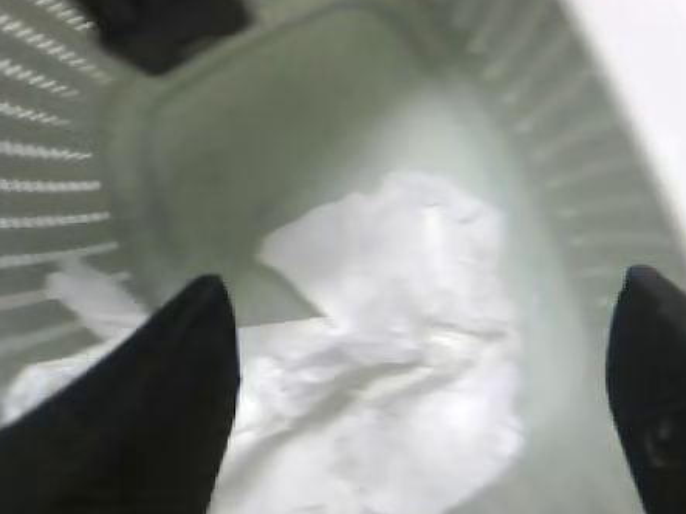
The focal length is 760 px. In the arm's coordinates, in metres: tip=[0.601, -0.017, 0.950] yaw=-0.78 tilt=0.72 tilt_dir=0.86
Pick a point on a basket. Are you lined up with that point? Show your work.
Basket: at (414, 45)
Where the gripper would land, going straight down: (450, 374)
Gap right in the picture ≈ -0.012 m
Gap up in the picture ≈ 0.126 m
Picture right, in the arm's axes = (cos(yaw), sin(yaw)) = (cos(-0.78), sin(-0.78)) = (0.711, -0.703)
Picture up, in the arm's axes = (-sin(yaw), cos(yaw)) = (0.703, 0.711)
Move = gap right · picture right + gap up · picture up = -0.012 · (0.711, -0.703) + 0.126 · (0.703, 0.711) = (0.080, 0.098) m
Goal = tip + move = (0.601, -0.017) + (0.080, 0.098) = (0.681, 0.081) m
Length of the move = √(0.080² + 0.098²) = 0.127 m
Lined up (within 0.02 m)? 0.127 ≥ 0.02, so no
